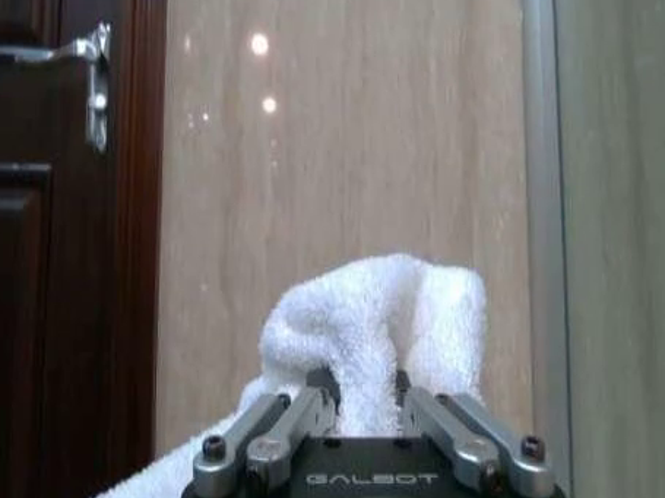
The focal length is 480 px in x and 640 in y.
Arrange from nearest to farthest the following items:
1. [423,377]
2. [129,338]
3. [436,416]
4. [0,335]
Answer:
[436,416], [423,377], [129,338], [0,335]

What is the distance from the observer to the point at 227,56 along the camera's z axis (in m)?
0.62

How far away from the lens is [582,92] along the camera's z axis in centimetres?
63.6

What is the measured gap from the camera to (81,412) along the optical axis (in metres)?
0.68

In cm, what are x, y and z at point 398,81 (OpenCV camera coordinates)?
(9.0, -17.1, 63.6)

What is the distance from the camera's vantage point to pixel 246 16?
63.0cm

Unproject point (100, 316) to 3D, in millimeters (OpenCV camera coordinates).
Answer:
(-336, 73, 686)

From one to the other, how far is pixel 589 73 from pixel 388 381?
611mm

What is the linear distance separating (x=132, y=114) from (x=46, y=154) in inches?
7.55

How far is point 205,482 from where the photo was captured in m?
0.12

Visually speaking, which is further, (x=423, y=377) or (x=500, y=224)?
(x=500, y=224)

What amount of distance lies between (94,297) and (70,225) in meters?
0.09

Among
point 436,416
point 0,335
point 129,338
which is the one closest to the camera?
point 436,416

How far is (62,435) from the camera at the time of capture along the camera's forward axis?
0.67 meters

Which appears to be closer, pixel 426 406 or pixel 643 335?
pixel 426 406

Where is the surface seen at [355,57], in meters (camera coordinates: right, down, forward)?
(0.032, -0.195, 0.635)

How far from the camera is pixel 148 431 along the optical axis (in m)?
0.57

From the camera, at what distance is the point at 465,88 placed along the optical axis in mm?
642

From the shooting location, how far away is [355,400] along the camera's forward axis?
0.570ft

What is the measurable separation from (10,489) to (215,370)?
13.41 inches

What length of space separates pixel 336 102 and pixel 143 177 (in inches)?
10.17

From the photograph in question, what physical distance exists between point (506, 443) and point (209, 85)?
22.32 inches
